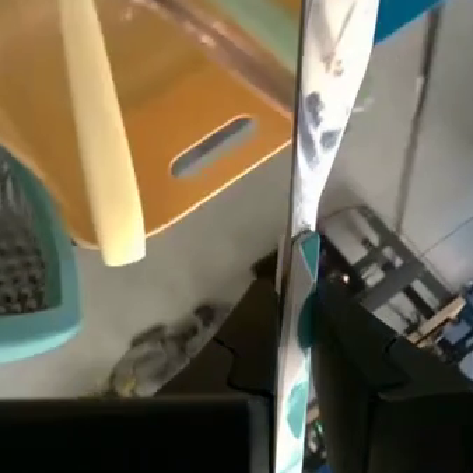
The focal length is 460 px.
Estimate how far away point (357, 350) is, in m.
0.073
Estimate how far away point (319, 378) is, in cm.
9.3
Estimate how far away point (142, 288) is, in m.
2.208
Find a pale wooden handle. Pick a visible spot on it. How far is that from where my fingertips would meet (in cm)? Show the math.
Where the fingertips would meet: pixel (299, 304), depth ≈ 10.9 cm
Pale wooden handle: pixel (112, 192), depth ≈ 16.7 cm
Forward = object depth − fingertip depth = 16.7 − 10.9 = 5.8 cm
Right of the fingertips ≈ -6.3 cm
Down from the fingertips ≈ -3.1 cm
Total distance = √(forward² + right² + down²) = √(5.8² + (-6.3)² + (-3.1)²) = 9.1 cm
